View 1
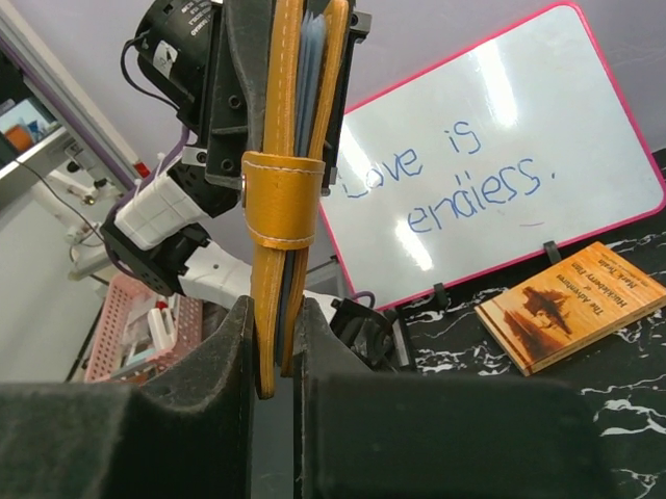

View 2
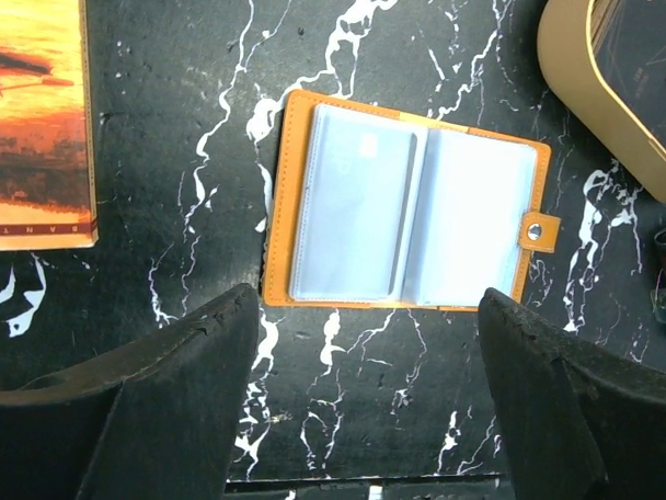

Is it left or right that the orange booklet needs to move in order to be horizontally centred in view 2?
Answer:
Right
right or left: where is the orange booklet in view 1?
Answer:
Right
